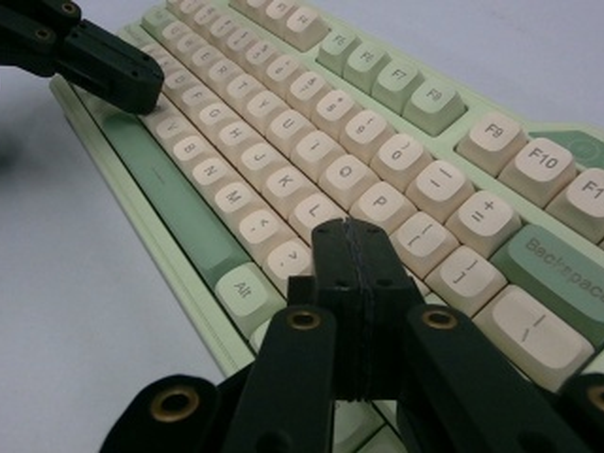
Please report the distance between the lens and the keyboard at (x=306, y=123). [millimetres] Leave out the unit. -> 172
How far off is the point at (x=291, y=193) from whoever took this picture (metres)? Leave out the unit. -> 0.155
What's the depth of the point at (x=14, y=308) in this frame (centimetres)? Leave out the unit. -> 19.0
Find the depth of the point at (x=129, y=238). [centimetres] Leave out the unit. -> 19.9
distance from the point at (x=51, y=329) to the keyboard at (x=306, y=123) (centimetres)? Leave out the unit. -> 14.2
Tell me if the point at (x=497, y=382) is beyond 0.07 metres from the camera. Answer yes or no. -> No.
